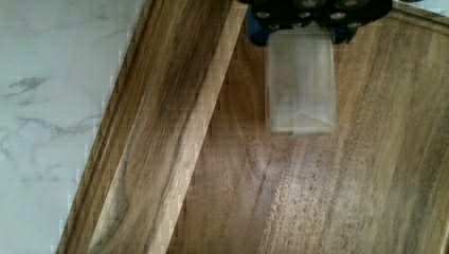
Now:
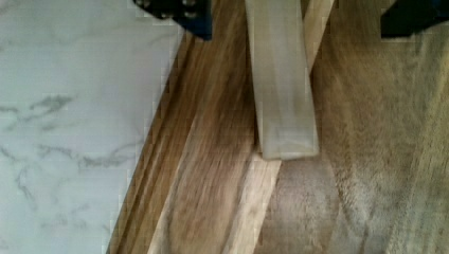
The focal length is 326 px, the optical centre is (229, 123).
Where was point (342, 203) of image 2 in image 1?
[248, 157]
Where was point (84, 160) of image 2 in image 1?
[56, 128]
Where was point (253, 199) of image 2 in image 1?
[186, 156]
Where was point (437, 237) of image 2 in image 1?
[311, 179]
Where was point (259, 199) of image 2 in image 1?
[191, 156]
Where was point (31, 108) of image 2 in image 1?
[10, 87]
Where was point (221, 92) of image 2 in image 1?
[164, 77]
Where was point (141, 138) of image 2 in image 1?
[101, 111]
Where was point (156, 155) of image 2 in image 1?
[113, 123]
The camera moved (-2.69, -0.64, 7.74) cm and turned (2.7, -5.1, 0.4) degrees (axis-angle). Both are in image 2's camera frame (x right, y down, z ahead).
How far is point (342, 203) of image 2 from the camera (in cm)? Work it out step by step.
In image 1: (248, 157)
Lens distortion: small
Without the rotation = (248, 157) rotated by (-2.7, 5.1, -0.4) degrees = (278, 173)
Disparity in x = 278 - 342 = -64 px
Pixels from centre = 278 - 229 = 49 px
Depth = (focal length · move right - pixels from centre · move ahead) / disparity = (326 · (-2.69) - 49 · 7.74) / (-64) = (-876.94 - 379.26) / (-64) = -1256.2 / (-64) = 19.6 cm
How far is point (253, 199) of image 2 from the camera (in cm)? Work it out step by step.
In image 1: (186, 156)
Lens distortion: small
Without the rotation = (186, 156) rotated by (-2.7, 5.1, -0.4) degrees = (215, 171)
Disparity in x = 215 - 253 = -38 px
Pixels from centre = 215 - 229 = -14 px
Depth = (focal length · move right - pixels from centre · move ahead) / disparity = (326 · (-2.69) - (-14) · 7.74) / (-38) = (-876.94 - (-108.36)) / (-38) = -768.58 / (-38) = 20.2 cm
